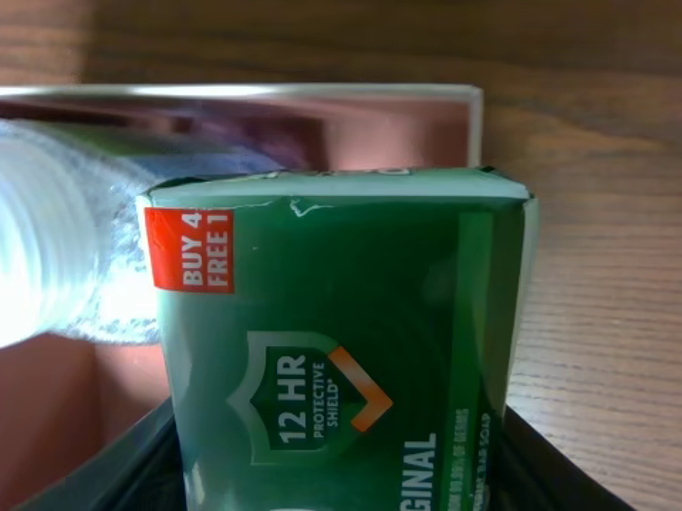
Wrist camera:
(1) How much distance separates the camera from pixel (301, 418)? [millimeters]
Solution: 68 mm
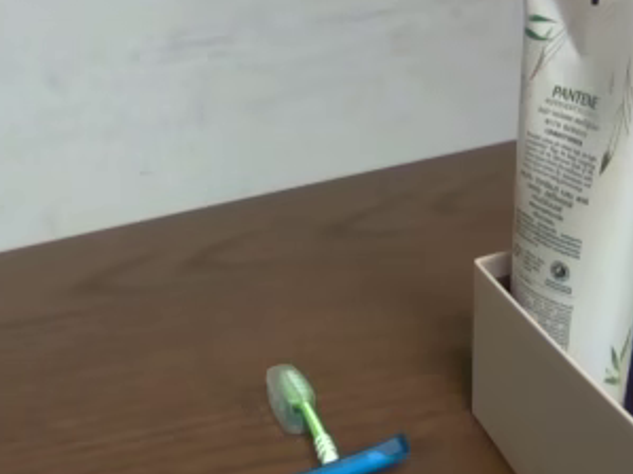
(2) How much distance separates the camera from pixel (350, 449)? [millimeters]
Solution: 345 mm
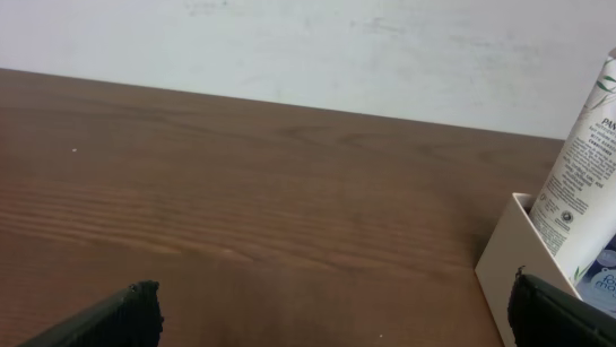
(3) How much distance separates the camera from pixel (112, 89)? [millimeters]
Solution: 602 mm
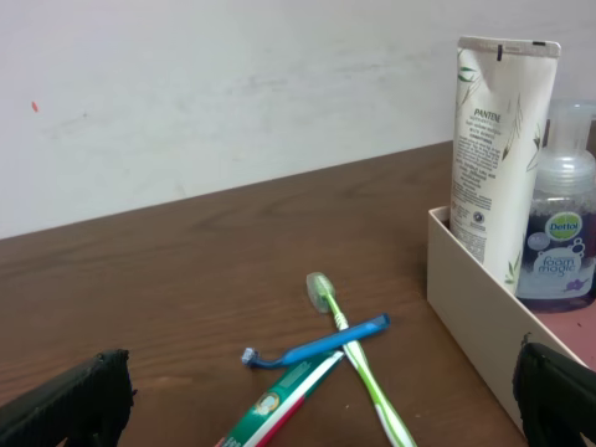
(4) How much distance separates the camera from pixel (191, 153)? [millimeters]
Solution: 594 mm
